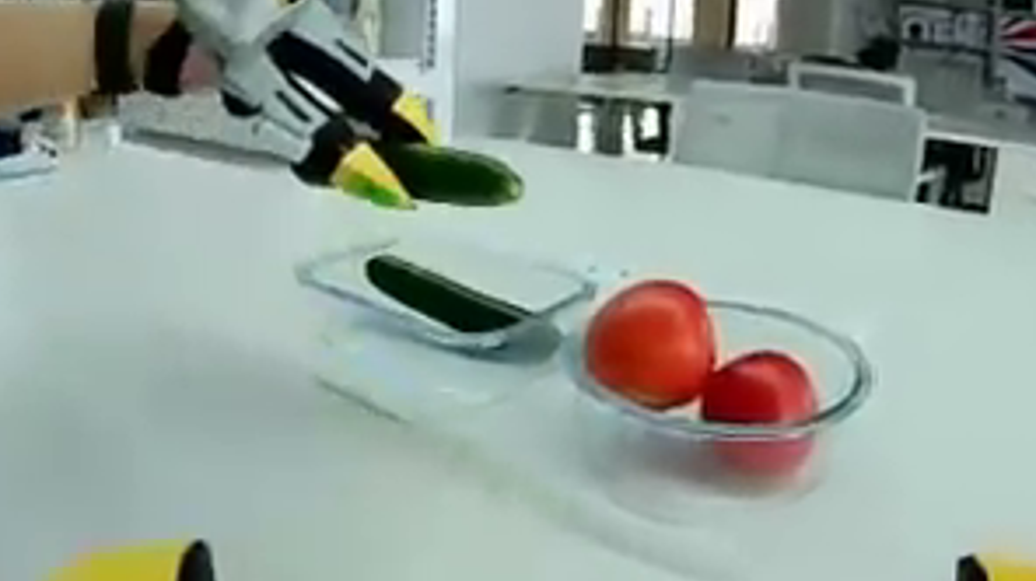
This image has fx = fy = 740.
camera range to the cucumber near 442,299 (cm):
52.9
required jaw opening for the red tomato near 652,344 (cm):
6.7
